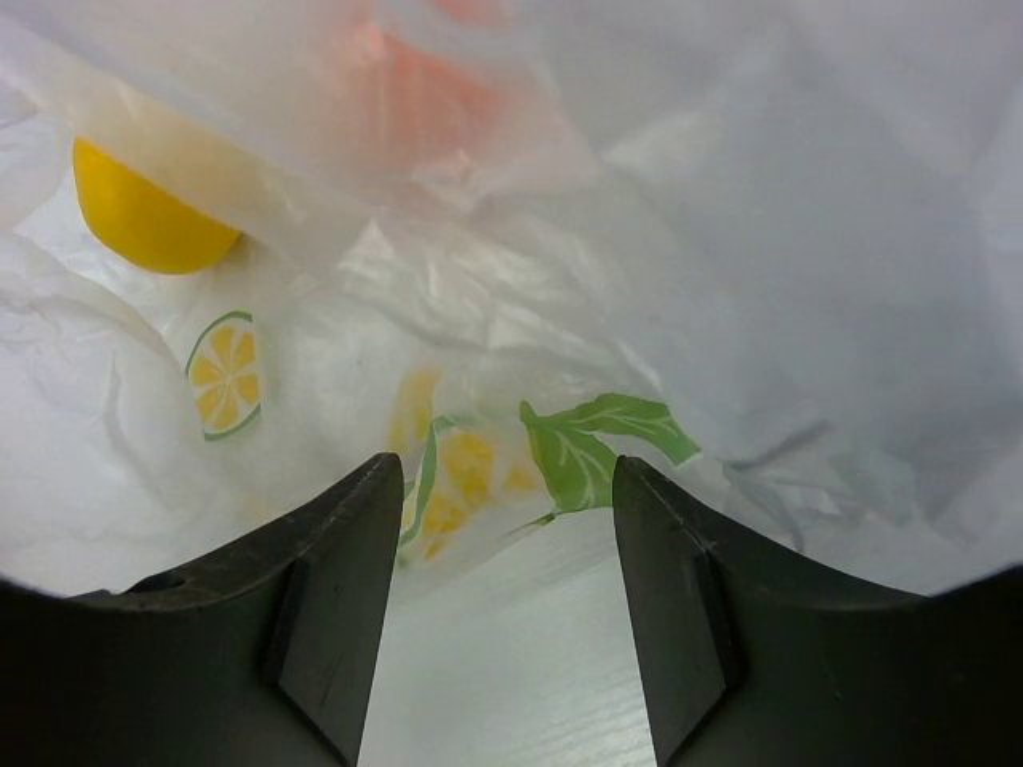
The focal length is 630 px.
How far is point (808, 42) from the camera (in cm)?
19.1
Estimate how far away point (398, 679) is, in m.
0.229
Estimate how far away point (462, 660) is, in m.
0.218
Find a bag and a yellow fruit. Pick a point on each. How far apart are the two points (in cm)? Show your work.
Bag: pixel (601, 208), depth ≈ 22.0 cm
Yellow fruit: pixel (133, 216), depth ≈ 25.7 cm
Offset across the image ≈ 18.7 cm
Depth offset = 25.7 - 22.0 = 3.7 cm
Distance = sqrt(offset across the image^2 + depth offset^2) = sqrt(18.7^2 + 3.7^2) = 19.1 cm
